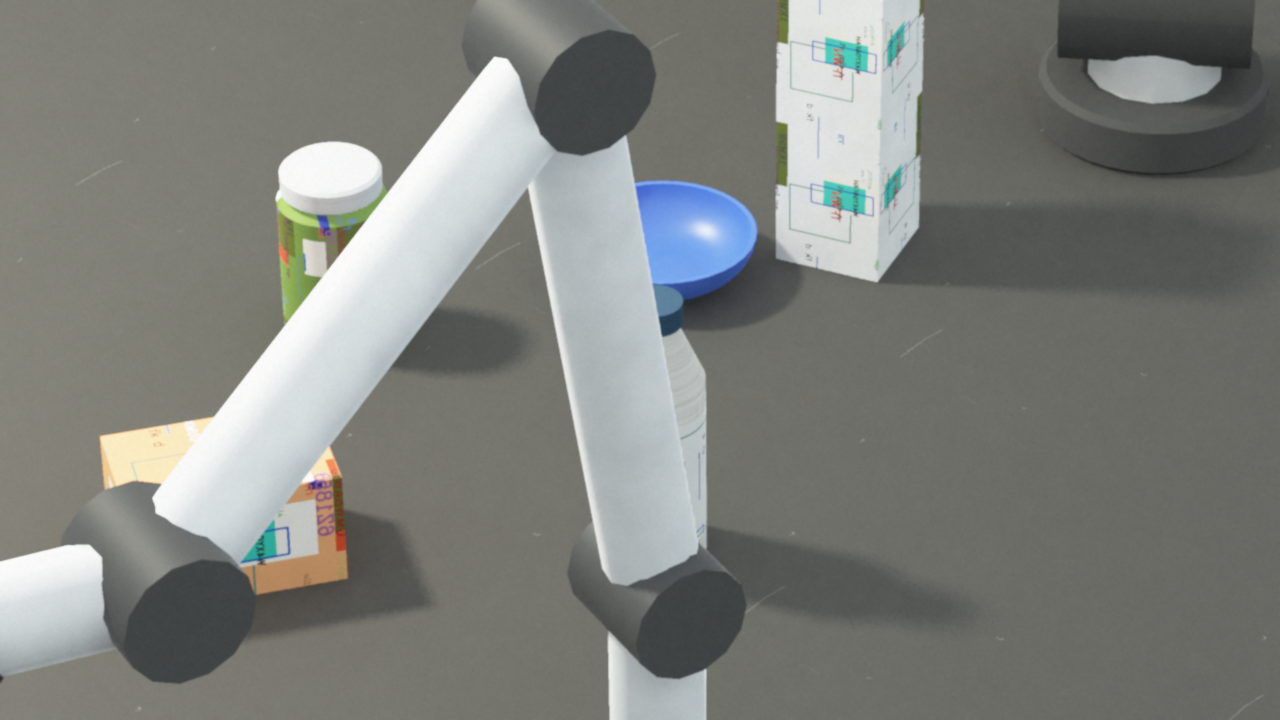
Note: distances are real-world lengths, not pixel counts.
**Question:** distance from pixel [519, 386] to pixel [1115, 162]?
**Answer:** ~0.41 metres

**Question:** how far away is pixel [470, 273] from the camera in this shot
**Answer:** ~2.80 metres

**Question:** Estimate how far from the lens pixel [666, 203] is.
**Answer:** ~2.82 metres

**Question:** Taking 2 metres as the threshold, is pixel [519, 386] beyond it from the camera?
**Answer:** yep

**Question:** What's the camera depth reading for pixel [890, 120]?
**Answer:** ~2.74 metres

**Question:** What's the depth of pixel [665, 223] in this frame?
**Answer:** ~2.82 metres

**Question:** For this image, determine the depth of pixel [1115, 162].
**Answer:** ~2.88 metres

